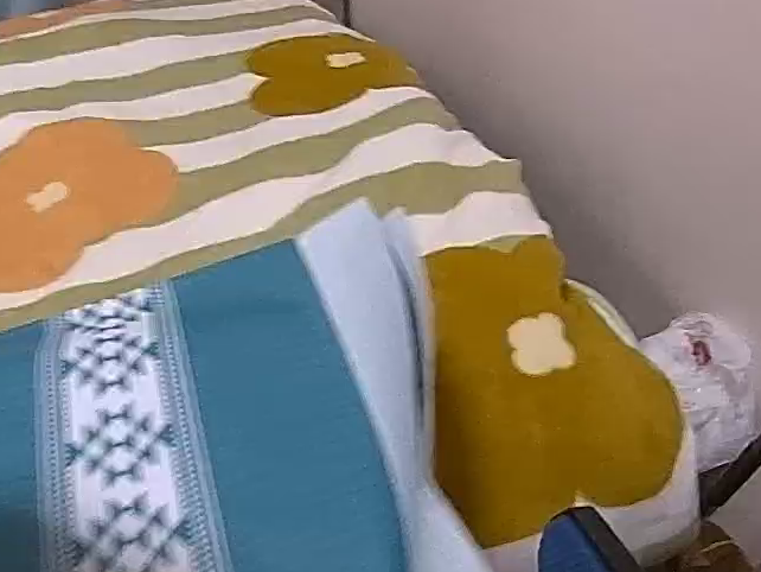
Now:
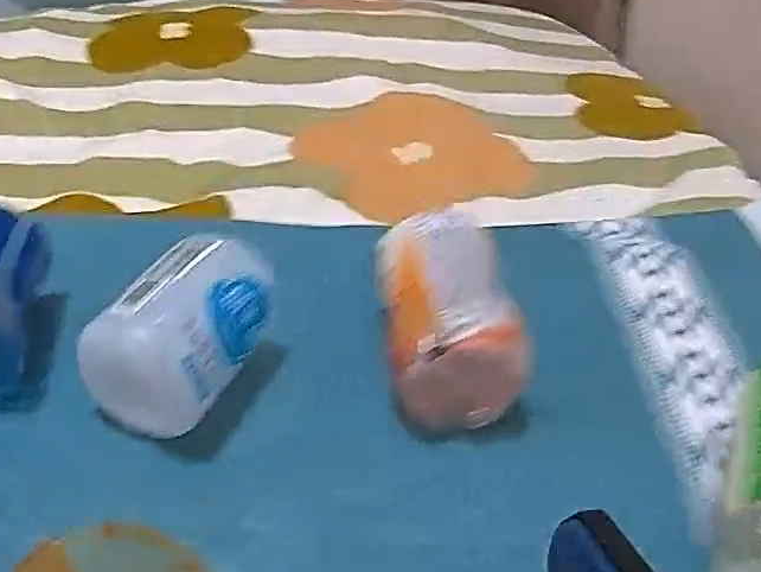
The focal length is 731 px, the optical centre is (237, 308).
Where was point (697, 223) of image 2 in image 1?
[223, 278]
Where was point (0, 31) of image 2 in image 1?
out of view
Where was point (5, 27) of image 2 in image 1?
out of view
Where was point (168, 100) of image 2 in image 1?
out of view
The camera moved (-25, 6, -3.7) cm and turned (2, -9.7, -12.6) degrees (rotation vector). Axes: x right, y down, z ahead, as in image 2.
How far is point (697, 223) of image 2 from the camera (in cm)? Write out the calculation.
Match in image 1: (223, 278)
Lens distortion: too large to triangulate
Depth by eye: about 41.9 cm
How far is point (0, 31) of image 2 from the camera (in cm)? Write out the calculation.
Match in image 1: out of view, so can't triangulate
Depth by eye: about 109.3 cm
